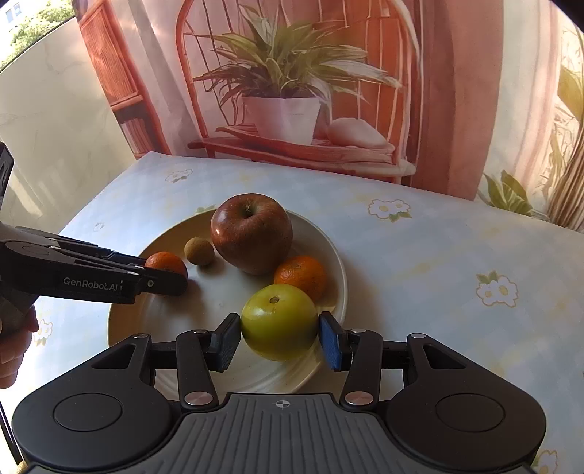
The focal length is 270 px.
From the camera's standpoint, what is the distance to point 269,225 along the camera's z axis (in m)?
0.196

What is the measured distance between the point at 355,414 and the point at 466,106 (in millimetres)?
386

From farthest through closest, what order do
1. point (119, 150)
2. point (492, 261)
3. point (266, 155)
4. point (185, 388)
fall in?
1. point (119, 150)
2. point (266, 155)
3. point (492, 261)
4. point (185, 388)

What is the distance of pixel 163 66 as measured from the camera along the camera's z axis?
408mm

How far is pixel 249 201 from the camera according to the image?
0.679 ft

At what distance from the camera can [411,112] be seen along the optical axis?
0.992 feet

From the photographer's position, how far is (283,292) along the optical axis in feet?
0.446

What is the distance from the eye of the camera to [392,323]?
0.599ft

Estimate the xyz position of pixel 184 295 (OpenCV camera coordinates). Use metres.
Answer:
(-0.083, 0.036, 0.229)

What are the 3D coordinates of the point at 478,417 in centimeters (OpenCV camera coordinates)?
(4.6, 3.7, 4.1)

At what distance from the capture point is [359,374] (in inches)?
2.68

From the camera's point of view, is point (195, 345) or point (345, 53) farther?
point (345, 53)

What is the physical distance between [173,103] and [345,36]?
1.243 ft

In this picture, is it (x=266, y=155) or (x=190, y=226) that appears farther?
(x=266, y=155)

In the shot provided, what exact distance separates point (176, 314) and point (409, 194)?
0.269 m

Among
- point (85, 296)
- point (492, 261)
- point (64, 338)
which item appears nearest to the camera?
point (85, 296)

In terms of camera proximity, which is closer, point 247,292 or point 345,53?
point 247,292

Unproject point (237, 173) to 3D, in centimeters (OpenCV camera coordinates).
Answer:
(-5.7, -11.2, 36.2)

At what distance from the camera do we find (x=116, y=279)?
134 millimetres

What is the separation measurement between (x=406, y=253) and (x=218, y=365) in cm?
19.0

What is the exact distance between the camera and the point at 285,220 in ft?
0.662

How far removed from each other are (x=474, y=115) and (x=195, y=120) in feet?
1.669

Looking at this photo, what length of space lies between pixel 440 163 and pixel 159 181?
1.440ft
